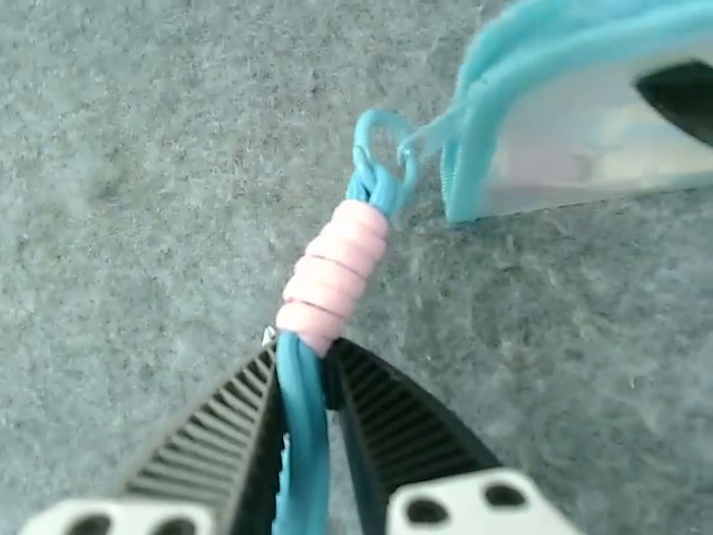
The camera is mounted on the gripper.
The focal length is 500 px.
Of the spot at pixel x=255, y=459 and the spot at pixel x=482, y=418, the one farther from the camera is the spot at pixel x=482, y=418.
The distance of the spot at pixel x=445, y=359 from the spot at pixel x=255, y=459 is about 11.2cm.
Out of the spot at pixel x=166, y=303 and the spot at pixel x=285, y=319, the one further from the camera is the spot at pixel x=166, y=303.
The spot at pixel x=347, y=156 has a depth from the camera of 20.3cm.
